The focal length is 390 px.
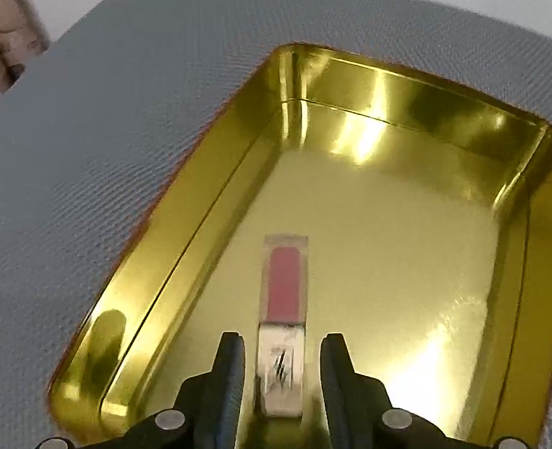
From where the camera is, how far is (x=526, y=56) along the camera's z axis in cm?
28.8

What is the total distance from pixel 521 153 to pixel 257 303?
0.595 feet

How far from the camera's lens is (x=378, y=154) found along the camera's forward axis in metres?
0.234

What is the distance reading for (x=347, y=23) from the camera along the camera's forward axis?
1.065 ft

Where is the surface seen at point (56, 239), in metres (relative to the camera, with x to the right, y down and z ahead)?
(-0.148, 0.008, 0.232)

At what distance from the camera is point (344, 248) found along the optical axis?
0.203m

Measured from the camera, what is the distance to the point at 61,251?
227 mm

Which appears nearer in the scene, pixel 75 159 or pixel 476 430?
pixel 476 430

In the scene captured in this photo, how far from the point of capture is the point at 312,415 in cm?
16.2

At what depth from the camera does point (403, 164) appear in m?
0.229

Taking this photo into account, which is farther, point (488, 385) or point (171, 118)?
point (171, 118)

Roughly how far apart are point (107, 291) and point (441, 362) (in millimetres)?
155

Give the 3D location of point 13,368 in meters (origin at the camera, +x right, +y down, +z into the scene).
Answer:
(-0.161, 0.086, 0.187)

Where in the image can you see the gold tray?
(183,221)

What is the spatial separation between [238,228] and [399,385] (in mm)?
118

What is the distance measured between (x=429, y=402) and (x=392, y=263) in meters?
0.074

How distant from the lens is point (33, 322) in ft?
0.663

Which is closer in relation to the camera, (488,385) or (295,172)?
(488,385)

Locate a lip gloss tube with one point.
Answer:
(282, 322)
